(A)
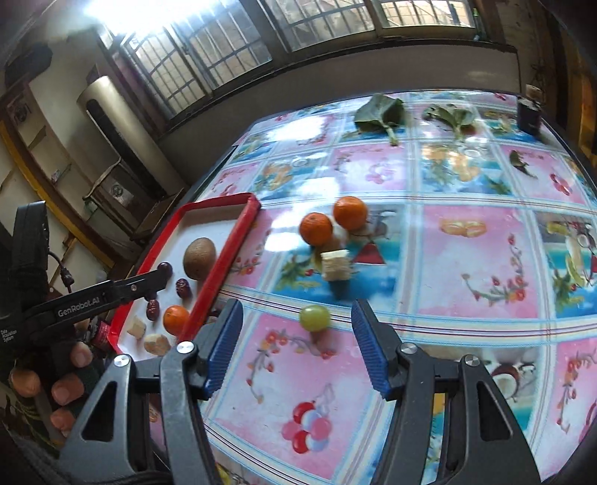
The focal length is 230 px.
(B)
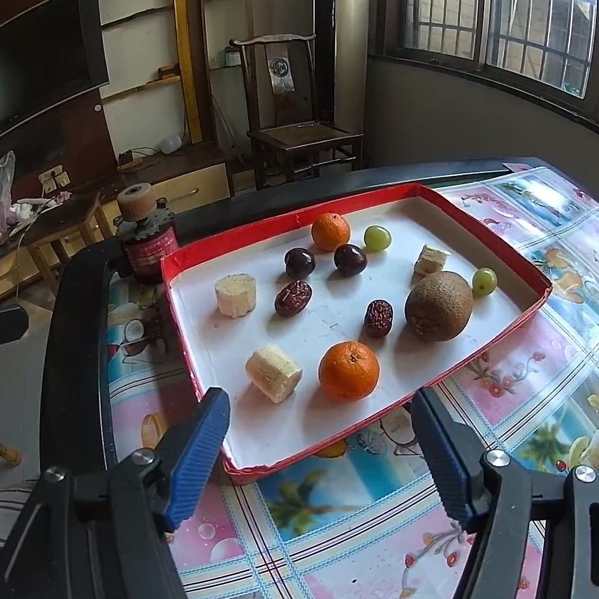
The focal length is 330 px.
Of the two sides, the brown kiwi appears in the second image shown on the right.
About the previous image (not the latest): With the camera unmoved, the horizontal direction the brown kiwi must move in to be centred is right.
